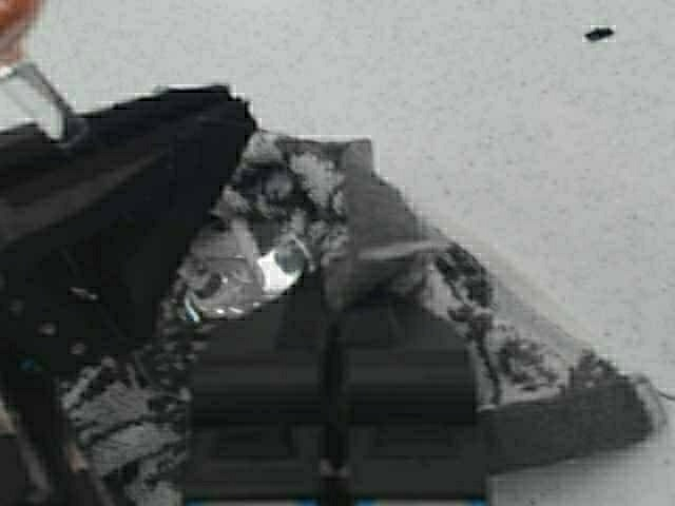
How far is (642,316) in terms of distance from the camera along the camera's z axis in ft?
0.91

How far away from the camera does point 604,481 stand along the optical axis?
0.832 ft

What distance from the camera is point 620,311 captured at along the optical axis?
277 millimetres

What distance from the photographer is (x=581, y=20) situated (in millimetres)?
349

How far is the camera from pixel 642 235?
0.28 meters

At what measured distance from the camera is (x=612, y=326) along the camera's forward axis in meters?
0.28
